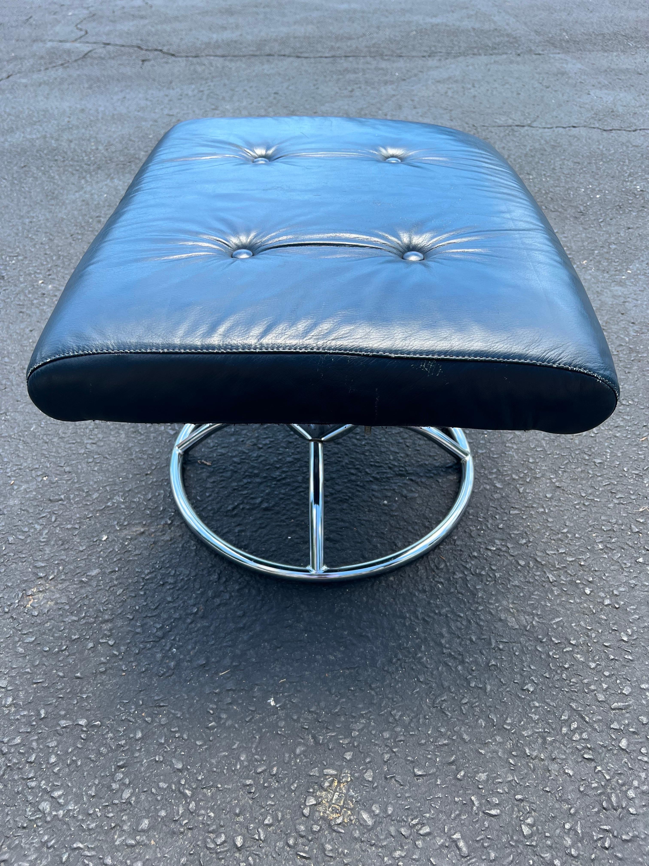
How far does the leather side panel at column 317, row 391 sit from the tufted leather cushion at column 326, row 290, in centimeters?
approx. 11.0cm

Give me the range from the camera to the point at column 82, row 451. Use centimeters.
approx. 152.7cm

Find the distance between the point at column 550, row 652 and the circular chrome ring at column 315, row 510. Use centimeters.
approx. 33.6cm

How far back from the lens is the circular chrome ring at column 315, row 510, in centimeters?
approx. 133.1cm

